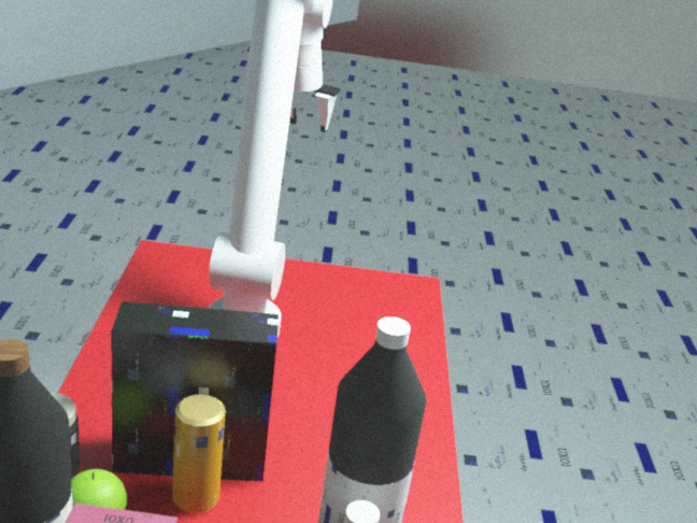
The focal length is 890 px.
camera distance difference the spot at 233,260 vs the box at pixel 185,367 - 27 cm.
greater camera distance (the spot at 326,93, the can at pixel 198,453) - The spot at 326,93.
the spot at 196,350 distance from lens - 97 cm.
